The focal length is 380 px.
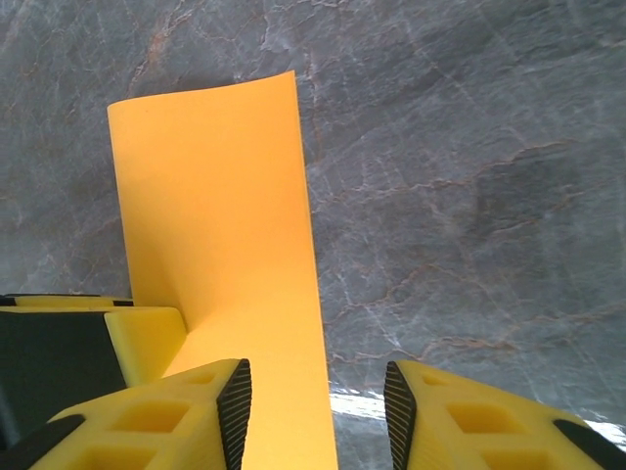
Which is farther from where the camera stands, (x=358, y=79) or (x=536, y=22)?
(x=358, y=79)

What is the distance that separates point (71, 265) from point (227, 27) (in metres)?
0.165

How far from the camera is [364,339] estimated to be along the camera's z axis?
144mm

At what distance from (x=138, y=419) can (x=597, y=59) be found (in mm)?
142

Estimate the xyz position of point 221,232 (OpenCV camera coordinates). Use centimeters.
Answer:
(-4.2, 0.0, 16.9)

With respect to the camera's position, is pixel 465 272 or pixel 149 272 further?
pixel 149 272

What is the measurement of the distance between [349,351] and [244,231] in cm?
6.6

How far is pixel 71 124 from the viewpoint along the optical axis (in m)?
0.213

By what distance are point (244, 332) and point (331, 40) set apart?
124 millimetres

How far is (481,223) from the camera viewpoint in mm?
122

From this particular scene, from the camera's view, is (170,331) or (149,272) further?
(149,272)

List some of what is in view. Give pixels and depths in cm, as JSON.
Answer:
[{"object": "paper", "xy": [225, 245], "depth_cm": 16.9}]

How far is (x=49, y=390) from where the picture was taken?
0.117 m

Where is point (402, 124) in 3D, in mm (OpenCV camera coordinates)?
(29, -37, 130)

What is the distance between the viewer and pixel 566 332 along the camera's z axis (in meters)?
0.114

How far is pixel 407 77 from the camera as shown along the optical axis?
128 millimetres

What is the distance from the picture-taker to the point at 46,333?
118 millimetres

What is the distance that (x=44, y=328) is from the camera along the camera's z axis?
4.65 inches
